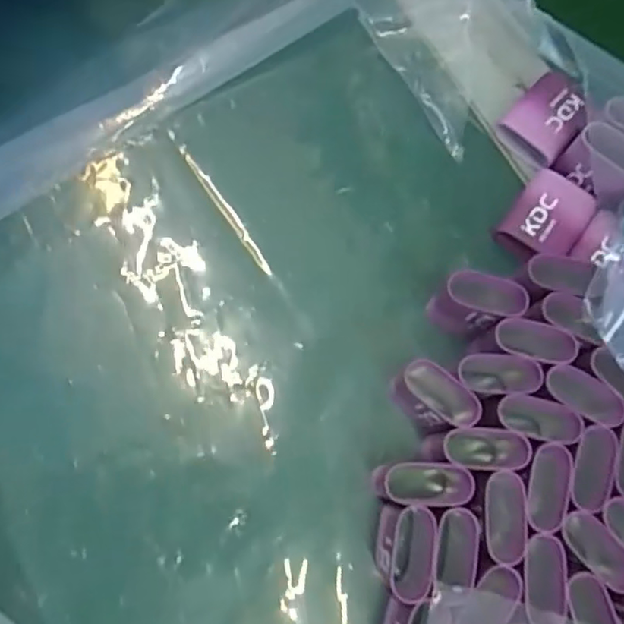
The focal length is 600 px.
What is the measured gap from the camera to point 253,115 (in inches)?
12.56

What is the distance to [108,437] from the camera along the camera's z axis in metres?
0.27

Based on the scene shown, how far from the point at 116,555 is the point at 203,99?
0.724 feet

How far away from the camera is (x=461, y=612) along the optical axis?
0.738 ft

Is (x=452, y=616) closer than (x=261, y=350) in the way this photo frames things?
Yes

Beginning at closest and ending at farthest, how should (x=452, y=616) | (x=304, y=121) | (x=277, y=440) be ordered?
1. (x=452, y=616)
2. (x=277, y=440)
3. (x=304, y=121)

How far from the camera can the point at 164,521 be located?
268 mm

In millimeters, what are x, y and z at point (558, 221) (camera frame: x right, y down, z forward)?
(120, -44, 293)

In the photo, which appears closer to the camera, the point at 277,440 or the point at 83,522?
the point at 83,522

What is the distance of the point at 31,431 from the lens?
27.3 cm

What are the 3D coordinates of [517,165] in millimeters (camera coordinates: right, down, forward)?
(107, -76, 316)

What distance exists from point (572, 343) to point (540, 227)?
6.4 centimetres

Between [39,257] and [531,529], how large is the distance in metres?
0.25

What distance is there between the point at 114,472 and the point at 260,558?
76mm

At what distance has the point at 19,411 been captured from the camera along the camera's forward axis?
0.903 ft

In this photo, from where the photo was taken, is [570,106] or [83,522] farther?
[570,106]

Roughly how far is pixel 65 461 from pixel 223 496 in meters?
0.07

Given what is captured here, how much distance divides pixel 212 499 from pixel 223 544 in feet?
0.07

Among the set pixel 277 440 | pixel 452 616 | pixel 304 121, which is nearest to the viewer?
pixel 452 616

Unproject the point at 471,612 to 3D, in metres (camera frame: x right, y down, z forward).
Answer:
(0.059, 0.112, 0.225)

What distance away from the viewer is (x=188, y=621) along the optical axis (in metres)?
0.26

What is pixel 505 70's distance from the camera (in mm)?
329

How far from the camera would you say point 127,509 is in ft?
0.88
